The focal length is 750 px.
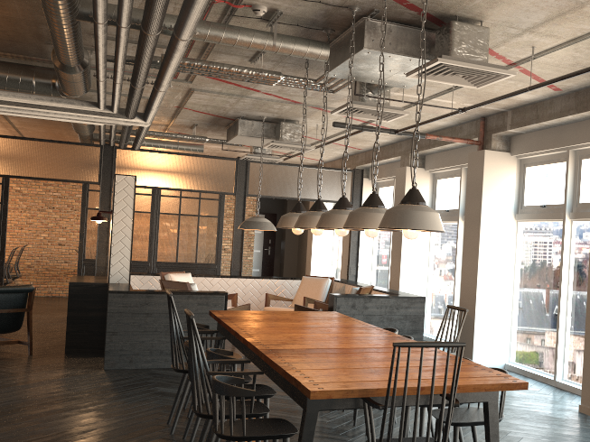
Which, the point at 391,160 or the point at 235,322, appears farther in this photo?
the point at 391,160

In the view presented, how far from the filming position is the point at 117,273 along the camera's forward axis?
972 cm

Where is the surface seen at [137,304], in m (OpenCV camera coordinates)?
(-1.58, 0.89, 8.61)

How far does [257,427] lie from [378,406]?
875mm

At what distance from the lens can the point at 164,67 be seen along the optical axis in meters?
6.18

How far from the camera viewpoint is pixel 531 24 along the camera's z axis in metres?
5.18

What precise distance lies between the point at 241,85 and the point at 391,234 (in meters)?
5.36

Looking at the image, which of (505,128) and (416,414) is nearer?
(416,414)

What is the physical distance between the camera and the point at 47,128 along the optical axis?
14.4 metres

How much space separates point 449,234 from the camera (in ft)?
36.1

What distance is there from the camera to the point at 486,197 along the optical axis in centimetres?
885

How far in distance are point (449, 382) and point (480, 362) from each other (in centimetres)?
538

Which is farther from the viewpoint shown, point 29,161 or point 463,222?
point 29,161

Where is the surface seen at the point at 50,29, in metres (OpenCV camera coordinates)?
(-1.61, -1.32, 5.86)

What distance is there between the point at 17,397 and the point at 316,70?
3868mm

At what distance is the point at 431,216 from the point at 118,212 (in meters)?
6.43

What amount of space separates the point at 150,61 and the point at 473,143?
14.2 feet

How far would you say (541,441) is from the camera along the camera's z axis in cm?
550

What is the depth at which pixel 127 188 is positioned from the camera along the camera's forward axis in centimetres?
975

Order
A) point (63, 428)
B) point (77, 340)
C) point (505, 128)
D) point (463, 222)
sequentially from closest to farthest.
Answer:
point (63, 428) → point (505, 128) → point (77, 340) → point (463, 222)

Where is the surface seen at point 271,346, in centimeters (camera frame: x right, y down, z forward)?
(-13, 79, 489)

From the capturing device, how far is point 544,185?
847 cm

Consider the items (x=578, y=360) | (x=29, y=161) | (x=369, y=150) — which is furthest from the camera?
(x=369, y=150)
